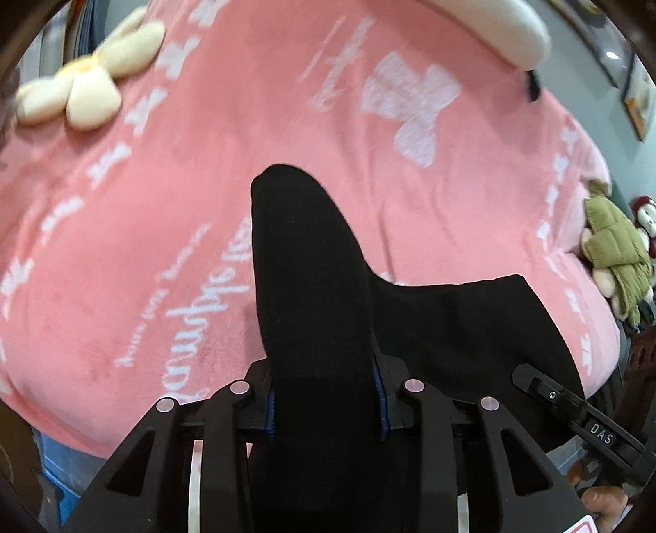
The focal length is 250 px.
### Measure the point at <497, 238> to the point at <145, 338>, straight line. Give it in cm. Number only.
68.1

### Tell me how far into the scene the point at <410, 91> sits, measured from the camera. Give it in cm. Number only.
45.4

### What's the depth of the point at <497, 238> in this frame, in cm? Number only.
51.0

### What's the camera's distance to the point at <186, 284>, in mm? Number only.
257

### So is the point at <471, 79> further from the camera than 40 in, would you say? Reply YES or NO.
NO.

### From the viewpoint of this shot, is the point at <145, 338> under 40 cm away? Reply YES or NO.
YES.

